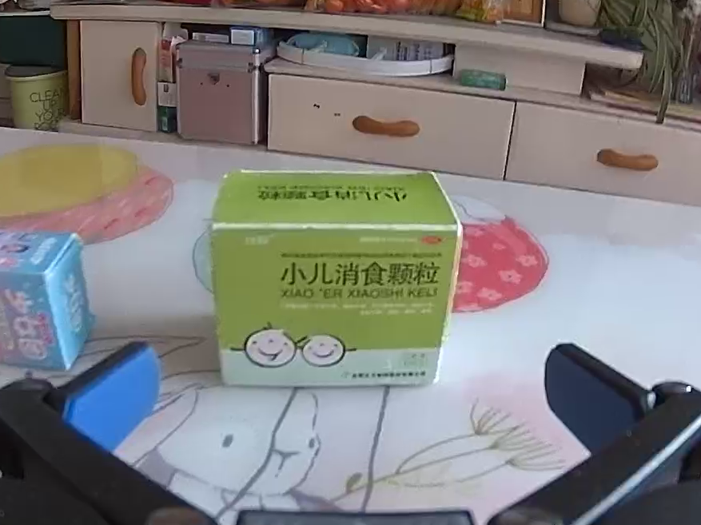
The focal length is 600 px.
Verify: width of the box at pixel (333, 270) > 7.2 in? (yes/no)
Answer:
No.
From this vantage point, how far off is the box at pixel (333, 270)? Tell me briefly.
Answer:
The distance from the camera to the box at pixel (333, 270) is 0.187 m.
